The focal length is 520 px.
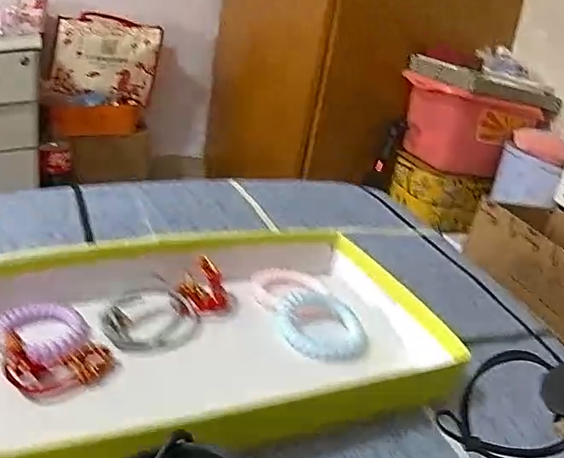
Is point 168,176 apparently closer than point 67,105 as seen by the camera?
No

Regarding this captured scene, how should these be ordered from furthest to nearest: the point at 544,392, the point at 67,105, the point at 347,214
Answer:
the point at 67,105
the point at 347,214
the point at 544,392

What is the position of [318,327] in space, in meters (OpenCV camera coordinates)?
(0.023, 0.061, 0.325)

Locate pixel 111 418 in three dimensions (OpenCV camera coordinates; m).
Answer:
(-0.080, 0.086, 0.224)

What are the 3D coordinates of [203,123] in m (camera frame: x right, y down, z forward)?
(-0.284, -0.408, 1.957)

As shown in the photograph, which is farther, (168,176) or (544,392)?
(168,176)

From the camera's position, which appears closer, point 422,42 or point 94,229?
point 94,229

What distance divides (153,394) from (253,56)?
1406mm

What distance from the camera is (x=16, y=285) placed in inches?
11.13

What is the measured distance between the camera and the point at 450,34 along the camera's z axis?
4.006 ft

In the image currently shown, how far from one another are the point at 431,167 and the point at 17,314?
1075 mm

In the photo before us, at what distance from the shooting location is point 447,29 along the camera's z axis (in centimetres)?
121.4

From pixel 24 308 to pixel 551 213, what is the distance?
38.74 inches

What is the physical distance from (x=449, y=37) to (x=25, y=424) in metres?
1.291

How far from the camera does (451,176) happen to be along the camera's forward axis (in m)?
1.179

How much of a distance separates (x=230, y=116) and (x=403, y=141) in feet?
2.126

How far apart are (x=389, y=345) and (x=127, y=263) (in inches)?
6.82

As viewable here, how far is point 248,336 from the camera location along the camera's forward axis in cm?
30.3

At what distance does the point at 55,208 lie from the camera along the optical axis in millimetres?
423

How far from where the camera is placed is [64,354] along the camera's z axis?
248 millimetres

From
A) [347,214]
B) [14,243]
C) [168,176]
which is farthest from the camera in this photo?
[168,176]

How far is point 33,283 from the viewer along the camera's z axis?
0.288 meters

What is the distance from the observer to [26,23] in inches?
55.33
